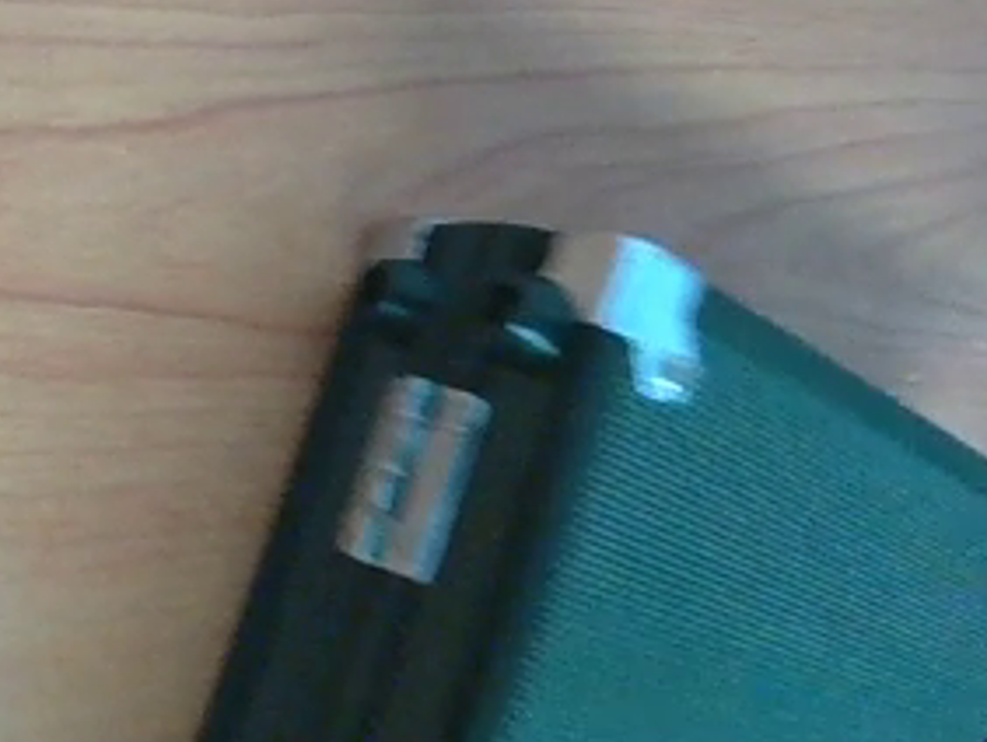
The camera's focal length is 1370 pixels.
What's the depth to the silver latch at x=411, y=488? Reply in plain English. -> From where the picture was taken, the silver latch at x=411, y=488 is about 22.2 cm away.
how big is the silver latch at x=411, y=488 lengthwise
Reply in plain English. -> Measured end to end, the silver latch at x=411, y=488 is approximately 3.1 cm.
